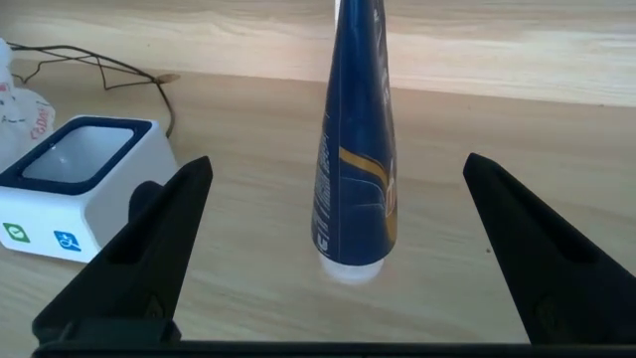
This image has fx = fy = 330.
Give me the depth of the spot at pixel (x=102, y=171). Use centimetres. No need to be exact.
24 cm from the camera.
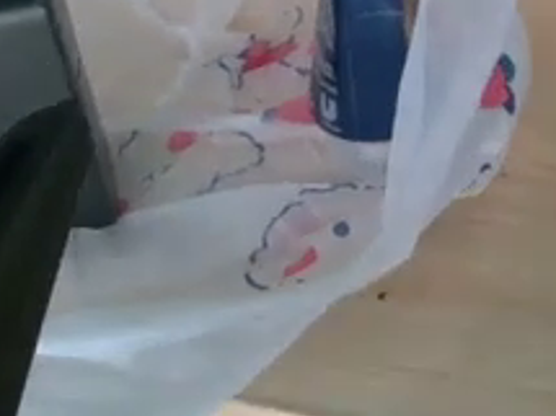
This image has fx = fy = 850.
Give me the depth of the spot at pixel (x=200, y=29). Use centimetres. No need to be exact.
46 cm from the camera.
